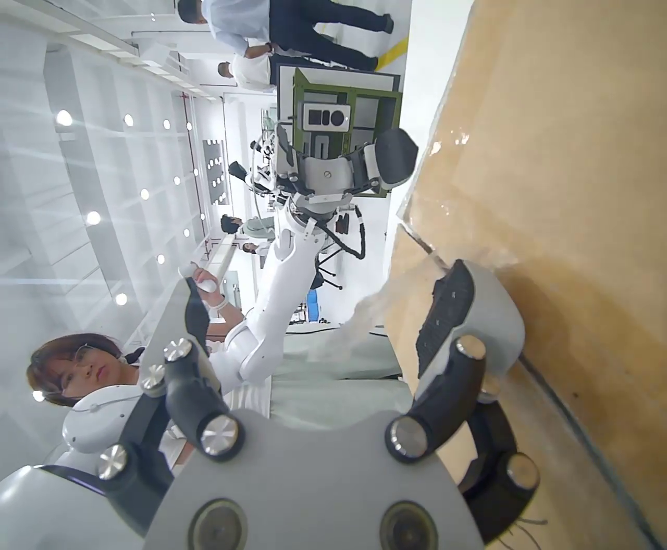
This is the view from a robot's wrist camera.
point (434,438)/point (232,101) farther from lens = Point (232,101).
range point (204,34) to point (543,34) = 616 centimeters.
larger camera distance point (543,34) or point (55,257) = Point (55,257).
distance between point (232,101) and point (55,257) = 454 centimeters.
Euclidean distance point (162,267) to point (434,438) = 624 centimeters.
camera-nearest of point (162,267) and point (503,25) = Point (503,25).
